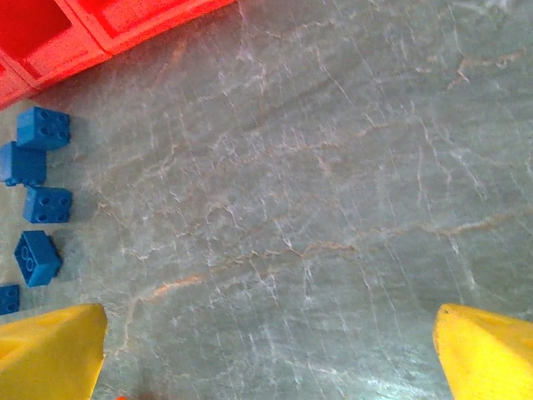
If only the left half of the picture were blacked out, would the blue plastic brick at pixel (39, 262) be mostly blacked out too?
=> yes
If someone accidentally deleted half the image and the blue plastic brick at pixel (39, 262) vanished, which half went, left or right?
=> left
